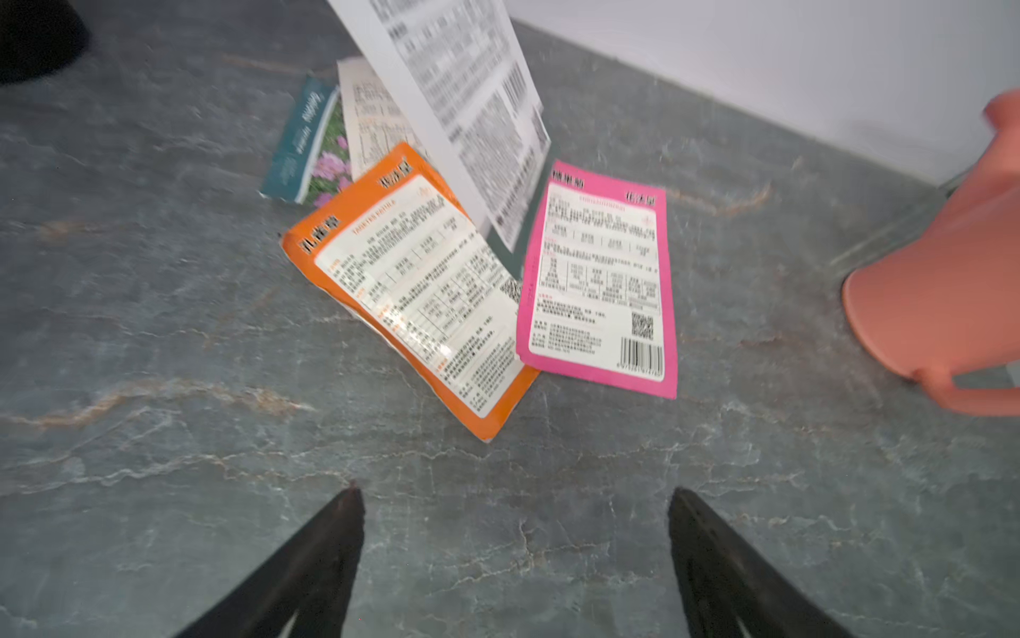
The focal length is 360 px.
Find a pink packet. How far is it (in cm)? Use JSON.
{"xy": [596, 328], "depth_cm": 24.6}
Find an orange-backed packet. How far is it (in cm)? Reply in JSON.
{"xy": [391, 246], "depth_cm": 23.3}
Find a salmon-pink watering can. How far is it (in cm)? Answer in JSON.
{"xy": [933, 304], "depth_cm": 24.7}
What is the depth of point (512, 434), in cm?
20.9
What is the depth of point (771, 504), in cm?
21.8
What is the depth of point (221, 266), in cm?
22.1
